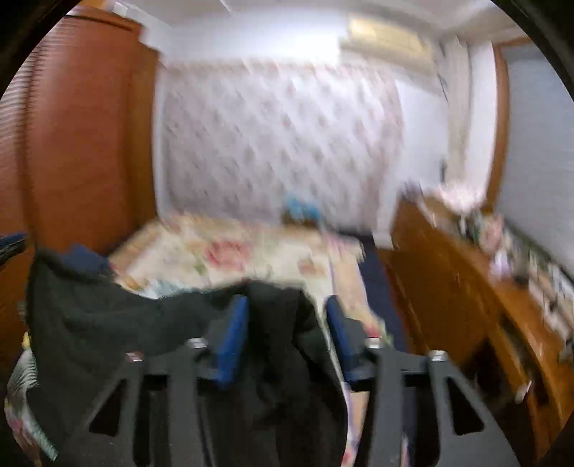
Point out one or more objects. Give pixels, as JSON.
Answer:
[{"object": "garment", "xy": [107, 323]}]

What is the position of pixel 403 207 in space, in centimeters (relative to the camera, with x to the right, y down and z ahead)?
(101.8, -33.7, 174.8)

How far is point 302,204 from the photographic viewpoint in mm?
2010

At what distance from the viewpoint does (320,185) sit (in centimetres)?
198.8

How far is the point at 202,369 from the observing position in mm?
68

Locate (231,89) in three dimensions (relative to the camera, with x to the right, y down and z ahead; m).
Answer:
(-0.493, -1.422, 1.635)

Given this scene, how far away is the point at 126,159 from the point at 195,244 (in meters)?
0.744

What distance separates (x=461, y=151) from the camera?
1.316m

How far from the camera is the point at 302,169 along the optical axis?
194.0 cm

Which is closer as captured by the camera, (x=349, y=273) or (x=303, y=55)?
(x=349, y=273)

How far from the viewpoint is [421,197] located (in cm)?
148.3

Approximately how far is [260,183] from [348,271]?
1.338 metres

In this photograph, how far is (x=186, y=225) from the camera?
1.249m

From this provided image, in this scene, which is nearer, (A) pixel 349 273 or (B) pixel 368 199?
(A) pixel 349 273

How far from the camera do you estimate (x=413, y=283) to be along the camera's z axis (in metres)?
1.428

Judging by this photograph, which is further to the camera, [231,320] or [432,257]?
[432,257]

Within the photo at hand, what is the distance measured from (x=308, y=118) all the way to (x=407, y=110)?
931 millimetres

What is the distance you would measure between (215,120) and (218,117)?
1.33 inches
